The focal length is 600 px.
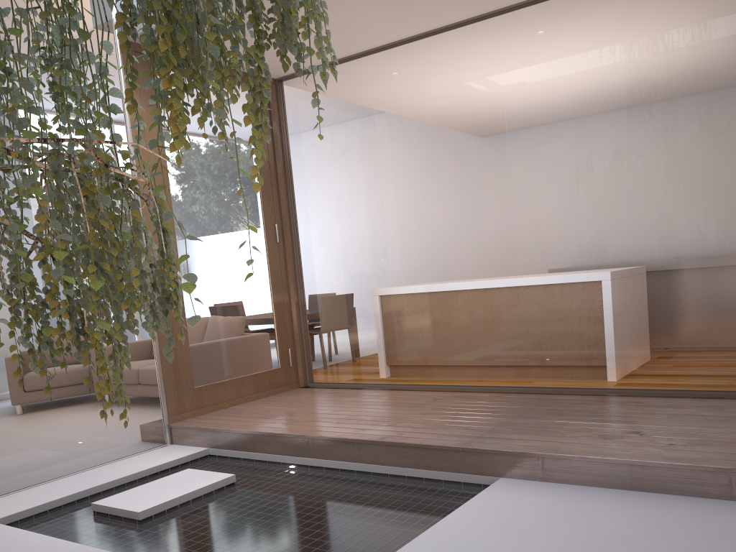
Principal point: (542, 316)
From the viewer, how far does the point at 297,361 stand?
16.1 ft

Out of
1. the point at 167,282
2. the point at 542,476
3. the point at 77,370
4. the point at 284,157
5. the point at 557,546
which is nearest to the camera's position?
the point at 167,282

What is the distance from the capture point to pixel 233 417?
13.2 feet

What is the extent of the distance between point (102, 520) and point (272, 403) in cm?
155

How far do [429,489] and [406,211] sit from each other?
7.12 ft

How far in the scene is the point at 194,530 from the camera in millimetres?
2658

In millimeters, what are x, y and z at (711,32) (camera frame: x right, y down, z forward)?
(911, -1537, 3269)

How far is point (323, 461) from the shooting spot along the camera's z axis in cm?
337

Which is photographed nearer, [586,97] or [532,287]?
[586,97]

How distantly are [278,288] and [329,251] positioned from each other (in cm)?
52

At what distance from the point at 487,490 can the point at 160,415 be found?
2578mm

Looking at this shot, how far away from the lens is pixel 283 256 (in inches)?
190

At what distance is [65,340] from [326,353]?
1720 millimetres

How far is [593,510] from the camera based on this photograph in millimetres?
2387

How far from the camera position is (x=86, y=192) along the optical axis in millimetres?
1418

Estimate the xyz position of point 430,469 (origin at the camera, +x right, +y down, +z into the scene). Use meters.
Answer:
(-0.52, 0.77, 3.03)

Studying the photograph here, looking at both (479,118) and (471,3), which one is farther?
(479,118)

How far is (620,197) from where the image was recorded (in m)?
3.60

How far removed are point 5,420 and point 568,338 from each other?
3124 millimetres

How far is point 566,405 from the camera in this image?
3.58 meters

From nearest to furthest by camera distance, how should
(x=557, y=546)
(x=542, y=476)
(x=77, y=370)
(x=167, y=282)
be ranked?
1. (x=167, y=282)
2. (x=557, y=546)
3. (x=542, y=476)
4. (x=77, y=370)

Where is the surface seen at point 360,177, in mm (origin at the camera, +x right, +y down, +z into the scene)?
(-1338, -1037, 4484)

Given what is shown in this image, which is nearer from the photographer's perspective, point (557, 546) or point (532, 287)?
point (557, 546)
